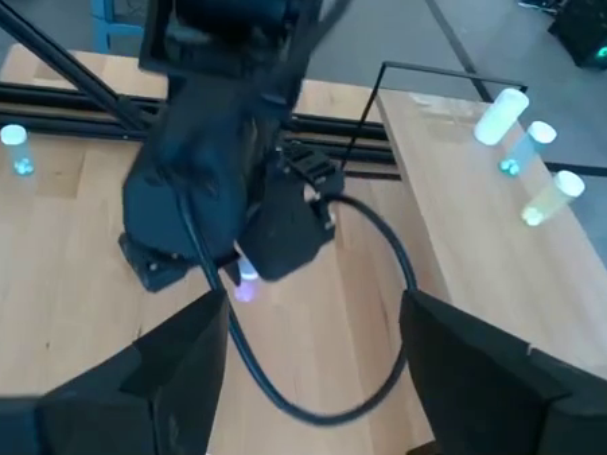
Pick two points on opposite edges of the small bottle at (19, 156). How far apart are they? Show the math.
True size ≈ 6.7 cm
Edge pixels: (10, 125), (26, 175)
Size in pixels = √((26 − 10)² + (175 − 125)²) = 52 px
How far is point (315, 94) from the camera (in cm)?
75.7
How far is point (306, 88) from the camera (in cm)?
76.2
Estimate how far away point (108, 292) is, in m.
0.478
